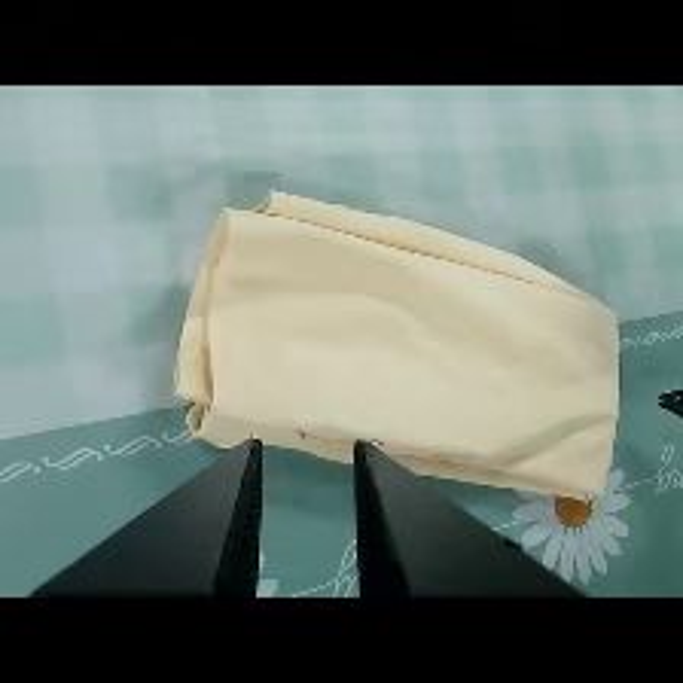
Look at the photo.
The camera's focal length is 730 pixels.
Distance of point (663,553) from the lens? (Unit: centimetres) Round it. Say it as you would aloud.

fifty-nine centimetres

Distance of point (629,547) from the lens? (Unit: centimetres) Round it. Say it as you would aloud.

fifty-eight centimetres

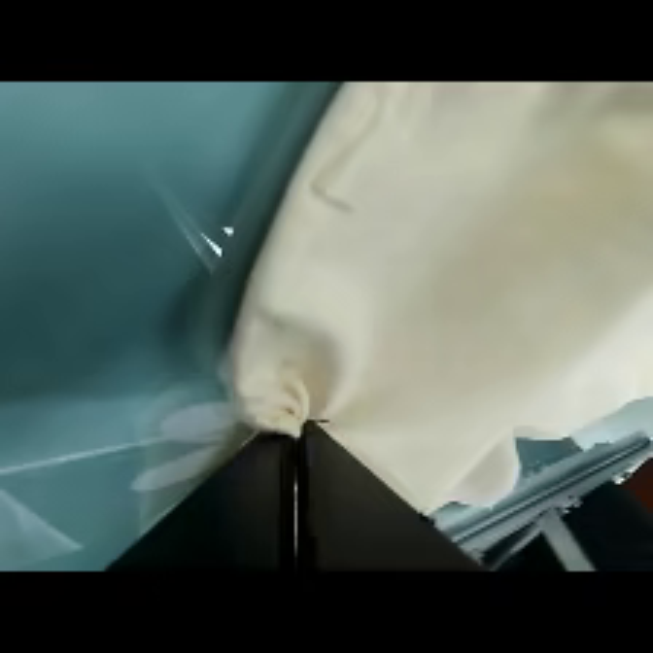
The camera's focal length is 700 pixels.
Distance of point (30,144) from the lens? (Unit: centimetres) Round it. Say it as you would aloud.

ten centimetres

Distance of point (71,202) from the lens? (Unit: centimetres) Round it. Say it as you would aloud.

eleven centimetres

